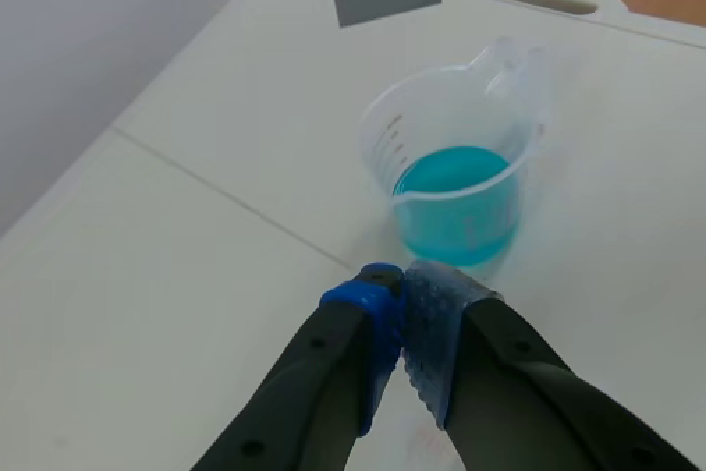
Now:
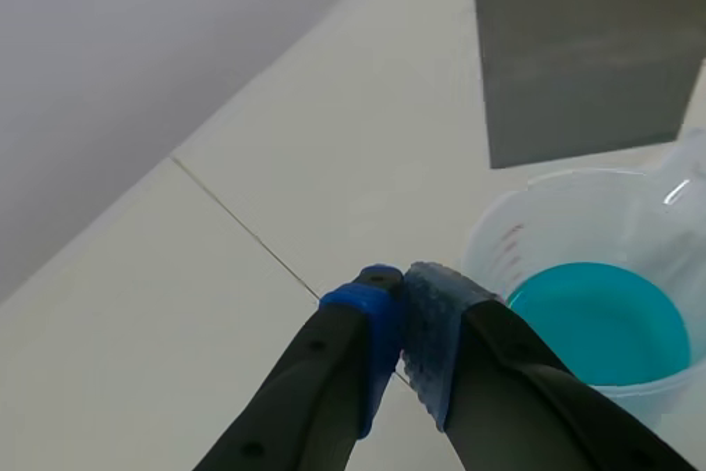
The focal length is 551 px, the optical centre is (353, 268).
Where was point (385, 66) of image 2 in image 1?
[287, 32]
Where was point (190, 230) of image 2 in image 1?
[139, 182]
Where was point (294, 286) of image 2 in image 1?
[236, 208]
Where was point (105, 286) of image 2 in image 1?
[70, 239]
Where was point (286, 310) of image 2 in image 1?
[232, 226]
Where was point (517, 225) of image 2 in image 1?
[395, 119]
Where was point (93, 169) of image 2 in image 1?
[34, 156]
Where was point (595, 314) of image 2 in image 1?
[459, 179]
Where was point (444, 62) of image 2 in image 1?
[335, 24]
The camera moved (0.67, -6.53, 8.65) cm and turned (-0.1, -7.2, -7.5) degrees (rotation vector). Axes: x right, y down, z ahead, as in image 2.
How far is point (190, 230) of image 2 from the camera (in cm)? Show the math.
Same point in image 1: (139, 182)
Lens distortion: small
Without the rotation = (139, 182) rotated by (0.1, 7.2, 7.5) degrees = (228, 163)
Shift in y = 163 - 230 = -67 px
Pixels from centre = 163 - 268 = -105 px
Depth = (focal length · move down - pixels from centre · move ahead) / shift = (551 · (-6.53) - (-105) · 8.65) / (-67) = (-3598.03 - (-908.25)) / (-67) = -2689.78 / (-67) = 40.1 cm
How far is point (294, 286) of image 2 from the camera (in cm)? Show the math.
Same point in image 1: (236, 208)
Lens distortion: small
Without the rotation = (236, 208) rotated by (0.1, 7.2, 7.5) degrees = (315, 198)
Shift in y = 198 - 286 = -88 px
Pixels from centre = 198 - 268 = -70 px
Depth = (focal length · move down - pixels from centre · move ahead) / shift = (551 · (-6.53) - (-70) · 8.65) / (-88) = (-3598.03 - (-605.5)) / (-88) = -2992.53 / (-88) = 34.0 cm
